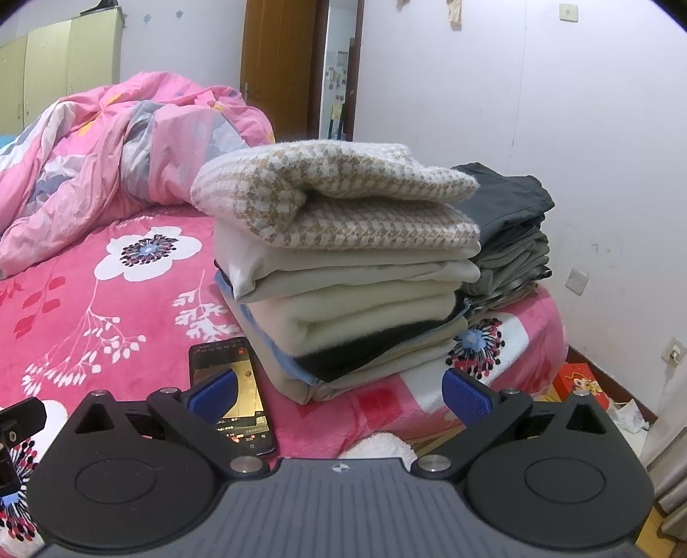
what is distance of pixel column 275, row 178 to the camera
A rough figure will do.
18 centimeters
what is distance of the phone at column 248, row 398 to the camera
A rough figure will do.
28 centimeters
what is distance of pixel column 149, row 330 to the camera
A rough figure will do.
36 centimeters
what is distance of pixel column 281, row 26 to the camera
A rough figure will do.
192 centimeters
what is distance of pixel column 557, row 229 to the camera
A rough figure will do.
102 centimeters
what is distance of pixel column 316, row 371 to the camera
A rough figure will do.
25 centimeters
